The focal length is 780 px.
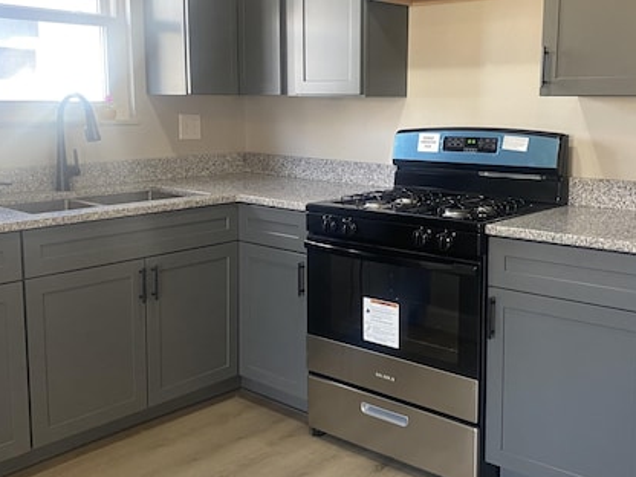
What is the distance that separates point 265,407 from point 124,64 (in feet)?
5.48

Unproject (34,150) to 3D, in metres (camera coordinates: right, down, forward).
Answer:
(-1.18, -0.37, 3.31)

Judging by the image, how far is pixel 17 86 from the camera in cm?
327

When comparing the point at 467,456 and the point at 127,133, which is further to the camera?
the point at 127,133

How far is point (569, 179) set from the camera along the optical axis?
112 inches

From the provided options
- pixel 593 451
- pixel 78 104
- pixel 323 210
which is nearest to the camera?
pixel 593 451

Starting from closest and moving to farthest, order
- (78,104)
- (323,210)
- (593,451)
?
(593,451) < (323,210) < (78,104)

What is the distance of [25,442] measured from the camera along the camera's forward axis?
2746 millimetres

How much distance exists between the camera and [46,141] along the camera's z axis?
3.34 m

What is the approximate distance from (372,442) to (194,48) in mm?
1853

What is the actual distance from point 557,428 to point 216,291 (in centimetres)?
151

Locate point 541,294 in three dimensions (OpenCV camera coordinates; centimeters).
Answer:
(68, 17, 235)

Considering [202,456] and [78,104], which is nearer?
[202,456]

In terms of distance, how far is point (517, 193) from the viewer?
114 inches

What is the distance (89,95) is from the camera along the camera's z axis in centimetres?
353

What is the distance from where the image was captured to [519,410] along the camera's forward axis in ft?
8.09

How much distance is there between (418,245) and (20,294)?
4.36 feet

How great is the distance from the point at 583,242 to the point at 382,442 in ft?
3.52

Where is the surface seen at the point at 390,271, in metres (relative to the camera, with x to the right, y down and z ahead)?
(0.25, 0.11, 2.68)

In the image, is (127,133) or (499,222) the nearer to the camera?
(499,222)

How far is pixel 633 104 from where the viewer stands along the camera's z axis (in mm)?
2681

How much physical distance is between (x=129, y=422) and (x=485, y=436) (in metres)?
1.41

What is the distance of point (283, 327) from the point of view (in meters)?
3.19
